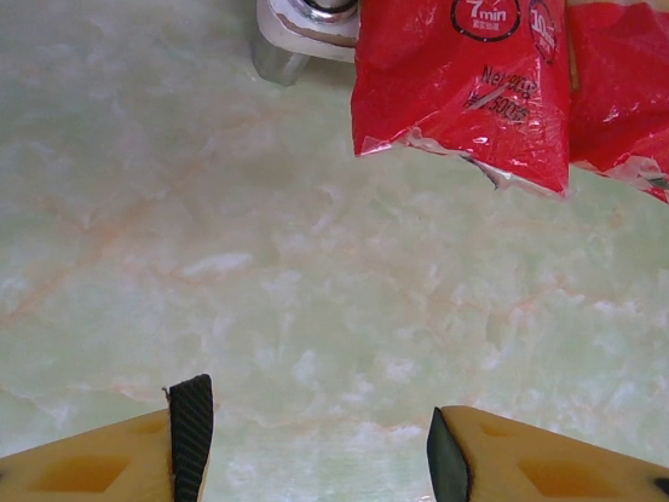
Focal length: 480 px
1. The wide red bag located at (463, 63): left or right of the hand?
Right.
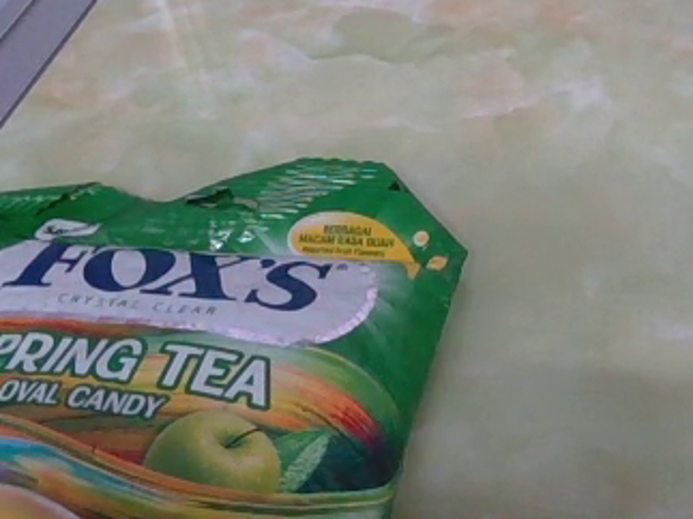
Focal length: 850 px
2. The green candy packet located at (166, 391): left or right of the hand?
Left.
